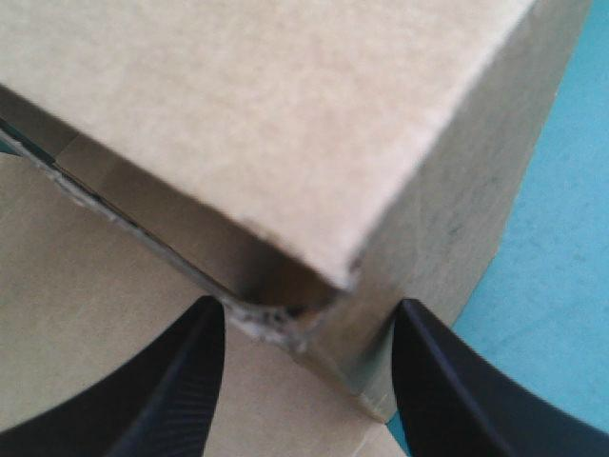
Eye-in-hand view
Pixel x=81, y=378 is at a depth of 259 millimetres.
Taking depth into account, pixel x=68, y=429 and pixel x=81, y=378 are 224 millimetres apart.
Between pixel x=16, y=222 and pixel x=163, y=327, the one closer to the camera is pixel x=163, y=327.
From the viewpoint of this photo, pixel x=68, y=429 is 64 millimetres away.
Straight-line distance, pixel x=488, y=316 to pixel x=16, y=222: 295 millimetres.
As the crow flies, pixel x=594, y=128 to pixel x=125, y=358 is 288 millimetres.
